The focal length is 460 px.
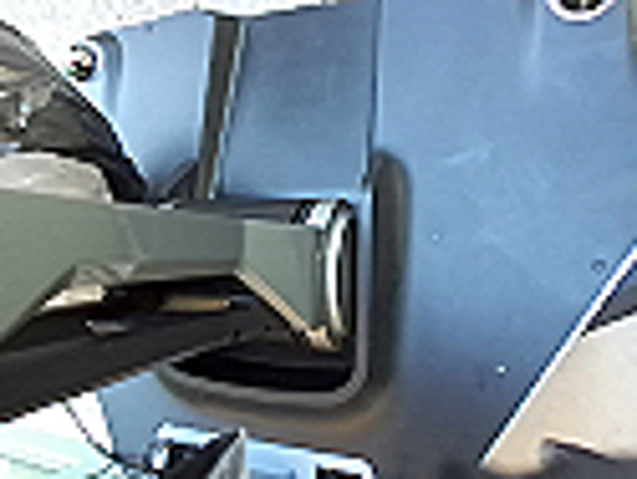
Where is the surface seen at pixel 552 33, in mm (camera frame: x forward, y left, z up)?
(382, -198, 175)

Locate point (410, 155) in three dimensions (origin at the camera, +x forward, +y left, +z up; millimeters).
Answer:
(407, -82, 75)

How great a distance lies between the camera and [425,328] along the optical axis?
0.379m

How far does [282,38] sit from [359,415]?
1.345 ft

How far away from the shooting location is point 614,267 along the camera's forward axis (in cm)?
34.5

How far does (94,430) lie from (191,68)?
0.438 m

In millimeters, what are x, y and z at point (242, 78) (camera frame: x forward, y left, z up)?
(531, 88, 186)

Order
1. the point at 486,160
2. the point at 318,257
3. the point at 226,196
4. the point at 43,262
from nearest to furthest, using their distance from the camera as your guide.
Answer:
1. the point at 43,262
2. the point at 318,257
3. the point at 486,160
4. the point at 226,196

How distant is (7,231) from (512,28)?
1.342ft

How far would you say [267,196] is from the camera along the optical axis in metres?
0.486

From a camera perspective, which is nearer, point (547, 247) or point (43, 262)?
point (43, 262)

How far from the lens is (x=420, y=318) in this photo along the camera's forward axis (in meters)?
0.381

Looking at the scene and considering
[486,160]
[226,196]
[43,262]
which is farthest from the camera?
[226,196]

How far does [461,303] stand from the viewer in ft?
1.227

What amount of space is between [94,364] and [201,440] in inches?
11.94

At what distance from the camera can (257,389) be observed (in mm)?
390

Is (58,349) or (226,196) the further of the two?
(226,196)

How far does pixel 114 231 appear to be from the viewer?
173mm

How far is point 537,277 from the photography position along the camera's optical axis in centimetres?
36.1

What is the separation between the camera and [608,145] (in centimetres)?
35.7

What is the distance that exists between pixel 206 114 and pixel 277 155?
0.302 feet

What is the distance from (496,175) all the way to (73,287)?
1.084 ft

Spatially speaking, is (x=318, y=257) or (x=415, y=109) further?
(x=415, y=109)
